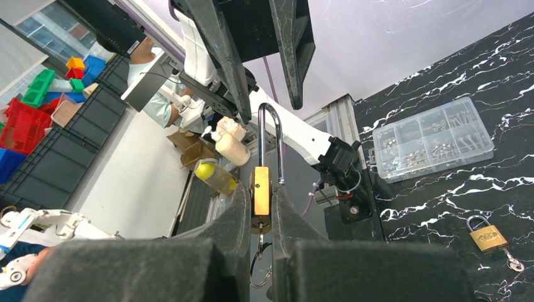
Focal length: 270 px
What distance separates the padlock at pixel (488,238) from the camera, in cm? 42.0 cm
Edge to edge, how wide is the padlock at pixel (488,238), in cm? 3.8 cm
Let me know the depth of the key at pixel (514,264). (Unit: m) 0.393 m
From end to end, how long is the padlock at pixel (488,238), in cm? 5.9 cm
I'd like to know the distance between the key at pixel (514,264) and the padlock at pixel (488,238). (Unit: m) 0.042 m
